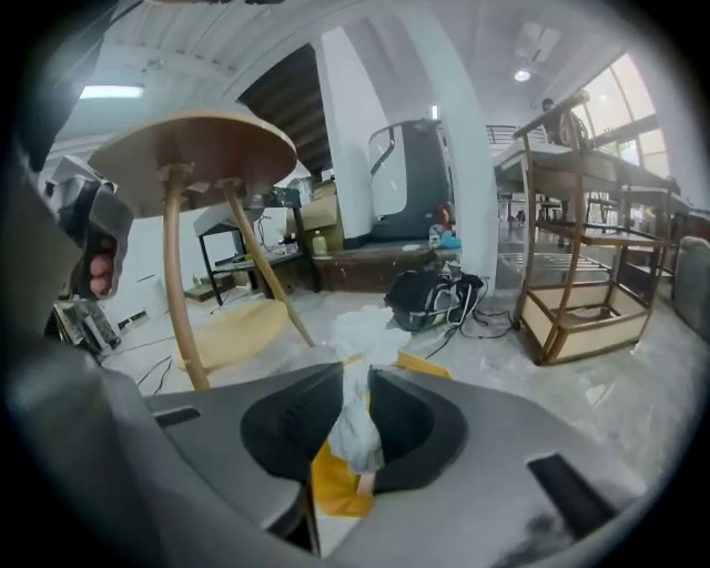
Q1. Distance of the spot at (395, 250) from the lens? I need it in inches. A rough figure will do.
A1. 43

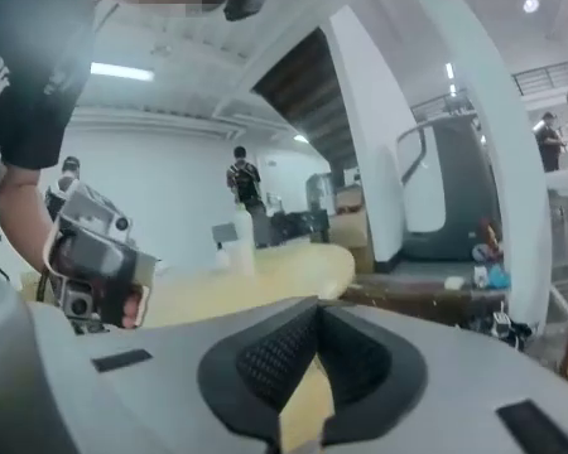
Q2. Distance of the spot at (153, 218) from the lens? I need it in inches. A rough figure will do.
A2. 103

